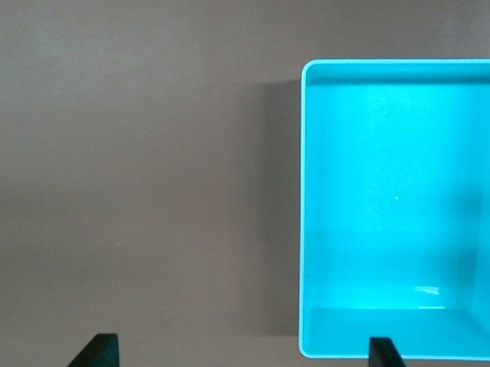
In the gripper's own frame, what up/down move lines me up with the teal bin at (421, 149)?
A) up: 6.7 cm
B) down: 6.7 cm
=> A)
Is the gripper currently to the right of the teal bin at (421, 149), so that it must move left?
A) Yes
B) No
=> B)
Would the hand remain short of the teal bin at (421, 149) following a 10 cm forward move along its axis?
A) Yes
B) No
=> A)
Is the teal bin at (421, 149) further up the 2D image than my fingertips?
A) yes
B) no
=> A)
